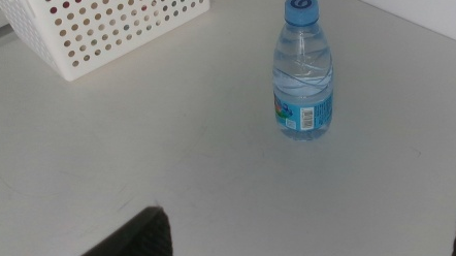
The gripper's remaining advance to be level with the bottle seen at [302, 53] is 33 centimetres.
